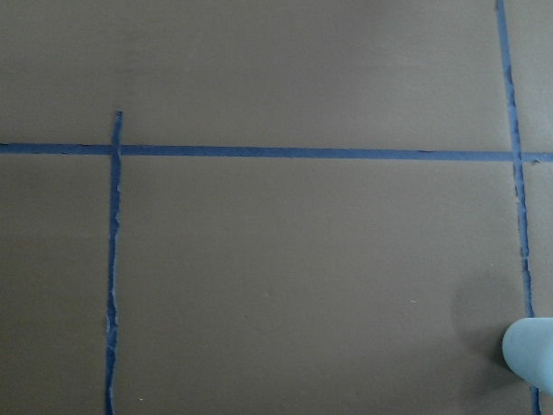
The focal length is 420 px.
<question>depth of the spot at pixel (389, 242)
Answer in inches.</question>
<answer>16.2 in</answer>
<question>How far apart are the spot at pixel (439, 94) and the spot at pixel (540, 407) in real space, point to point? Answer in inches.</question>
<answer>12.8 in</answer>
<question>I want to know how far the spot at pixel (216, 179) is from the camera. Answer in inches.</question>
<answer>15.9 in</answer>
